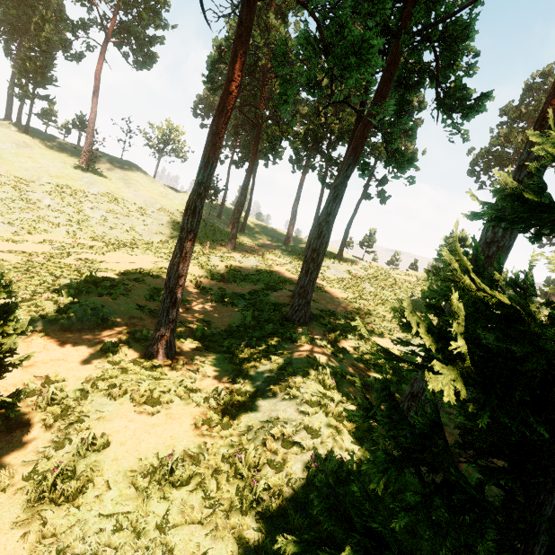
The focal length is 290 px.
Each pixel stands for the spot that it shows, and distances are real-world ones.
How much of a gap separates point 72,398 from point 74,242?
2197 centimetres

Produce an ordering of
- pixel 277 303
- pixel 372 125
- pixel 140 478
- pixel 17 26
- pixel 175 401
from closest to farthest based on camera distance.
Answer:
pixel 140 478 < pixel 175 401 < pixel 372 125 < pixel 277 303 < pixel 17 26

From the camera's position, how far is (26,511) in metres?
4.15

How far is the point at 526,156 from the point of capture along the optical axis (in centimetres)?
635

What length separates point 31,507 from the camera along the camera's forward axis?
4209 mm

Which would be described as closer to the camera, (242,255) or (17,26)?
(242,255)

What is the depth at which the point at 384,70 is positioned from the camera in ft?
39.9

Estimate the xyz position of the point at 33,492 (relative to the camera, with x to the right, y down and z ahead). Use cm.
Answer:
(-359, 316, 426)

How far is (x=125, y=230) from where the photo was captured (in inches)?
1176

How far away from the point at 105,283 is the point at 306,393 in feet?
35.0

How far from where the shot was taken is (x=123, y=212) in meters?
31.8

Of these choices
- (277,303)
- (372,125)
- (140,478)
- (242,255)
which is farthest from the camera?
(242,255)

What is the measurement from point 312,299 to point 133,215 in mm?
23829

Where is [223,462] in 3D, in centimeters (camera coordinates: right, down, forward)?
(-100, 340, 530)

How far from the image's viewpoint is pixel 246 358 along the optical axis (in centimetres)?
958

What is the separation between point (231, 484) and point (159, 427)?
6.50ft

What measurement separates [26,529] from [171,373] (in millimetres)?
4284

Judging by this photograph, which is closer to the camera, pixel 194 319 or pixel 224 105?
pixel 224 105

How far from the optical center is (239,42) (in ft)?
25.1

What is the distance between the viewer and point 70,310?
979cm

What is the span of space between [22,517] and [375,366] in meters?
10.3

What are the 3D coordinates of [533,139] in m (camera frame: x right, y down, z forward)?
(2.31, -1.24, 2.57)

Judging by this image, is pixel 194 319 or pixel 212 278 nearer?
pixel 194 319
